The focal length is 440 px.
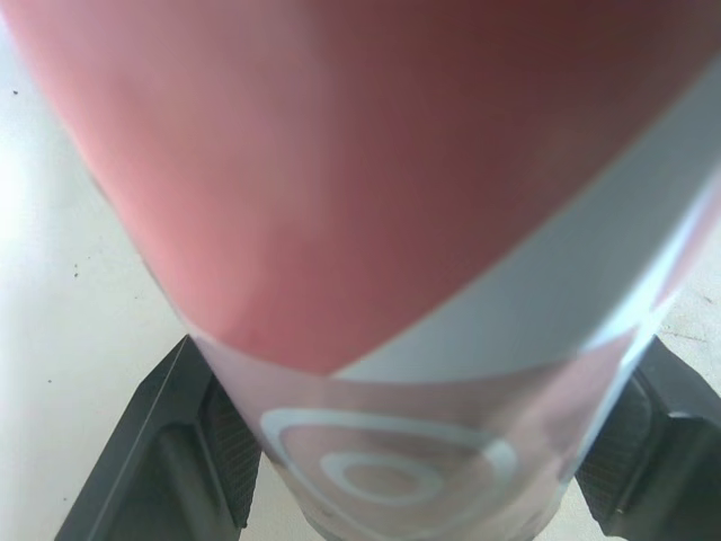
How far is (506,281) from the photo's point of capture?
4.7 cm

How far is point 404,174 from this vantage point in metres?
0.042

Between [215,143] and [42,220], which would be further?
[42,220]

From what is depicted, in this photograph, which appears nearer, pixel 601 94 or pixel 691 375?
pixel 601 94

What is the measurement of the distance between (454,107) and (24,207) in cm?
15.4

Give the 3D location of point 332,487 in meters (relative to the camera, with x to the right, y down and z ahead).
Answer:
(-0.004, 0.030, 0.061)

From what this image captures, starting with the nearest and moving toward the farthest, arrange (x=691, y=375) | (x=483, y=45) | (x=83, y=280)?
(x=483, y=45)
(x=691, y=375)
(x=83, y=280)

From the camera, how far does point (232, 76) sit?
4.1 centimetres

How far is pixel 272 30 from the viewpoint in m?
0.038

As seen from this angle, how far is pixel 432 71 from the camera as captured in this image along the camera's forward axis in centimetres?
3.9

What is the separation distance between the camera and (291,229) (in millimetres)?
46

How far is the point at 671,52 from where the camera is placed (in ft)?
0.129

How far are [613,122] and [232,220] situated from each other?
0.039 m

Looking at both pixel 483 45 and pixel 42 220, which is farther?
pixel 42 220

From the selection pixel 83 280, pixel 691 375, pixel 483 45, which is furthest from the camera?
pixel 83 280

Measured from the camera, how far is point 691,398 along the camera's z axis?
0.060 metres

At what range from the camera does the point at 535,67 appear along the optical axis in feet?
0.127

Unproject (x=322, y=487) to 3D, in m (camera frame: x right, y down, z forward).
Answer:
(-0.006, 0.031, 0.062)

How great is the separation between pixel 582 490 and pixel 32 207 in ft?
0.549

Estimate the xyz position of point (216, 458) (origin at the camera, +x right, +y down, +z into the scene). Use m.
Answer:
(-0.021, 0.027, 0.064)

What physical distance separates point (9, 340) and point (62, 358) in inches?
0.76
